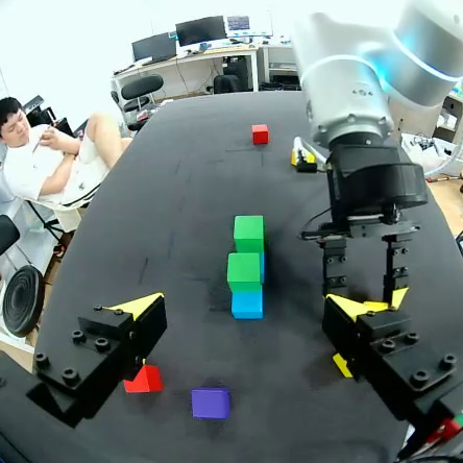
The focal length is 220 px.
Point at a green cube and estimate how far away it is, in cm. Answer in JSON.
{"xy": [248, 227], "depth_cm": 23.2}
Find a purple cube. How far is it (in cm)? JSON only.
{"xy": [209, 403], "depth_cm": 14.4}
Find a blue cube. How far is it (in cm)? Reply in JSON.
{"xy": [246, 303], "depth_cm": 20.6}
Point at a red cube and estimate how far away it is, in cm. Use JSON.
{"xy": [260, 129], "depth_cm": 41.5}
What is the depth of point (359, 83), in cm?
15.8
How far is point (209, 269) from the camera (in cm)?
26.9
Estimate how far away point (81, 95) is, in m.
1.538
